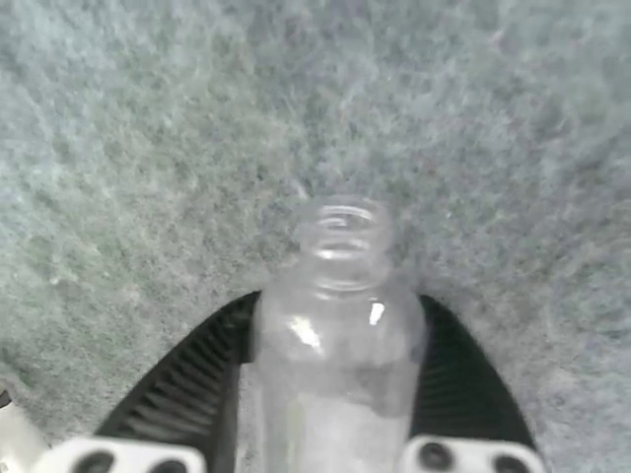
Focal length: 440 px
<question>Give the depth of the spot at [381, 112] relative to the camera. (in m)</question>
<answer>0.104 metres.</answer>
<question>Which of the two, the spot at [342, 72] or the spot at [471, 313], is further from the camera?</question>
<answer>The spot at [471, 313].</answer>
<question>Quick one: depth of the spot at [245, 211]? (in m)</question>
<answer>0.122 metres.</answer>
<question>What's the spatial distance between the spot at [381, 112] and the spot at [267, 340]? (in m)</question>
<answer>0.070 metres.</answer>
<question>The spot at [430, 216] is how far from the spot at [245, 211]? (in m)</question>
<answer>0.049 metres.</answer>
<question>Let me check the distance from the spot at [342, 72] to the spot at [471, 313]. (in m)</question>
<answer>0.075 metres.</answer>
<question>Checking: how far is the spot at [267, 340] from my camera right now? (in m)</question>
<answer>0.127 metres.</answer>
